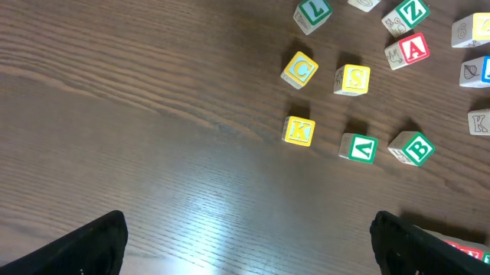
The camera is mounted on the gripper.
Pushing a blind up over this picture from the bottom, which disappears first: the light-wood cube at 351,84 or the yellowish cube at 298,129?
the yellowish cube
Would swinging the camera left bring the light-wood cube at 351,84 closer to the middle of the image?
no
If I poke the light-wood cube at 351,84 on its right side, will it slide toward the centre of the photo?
yes
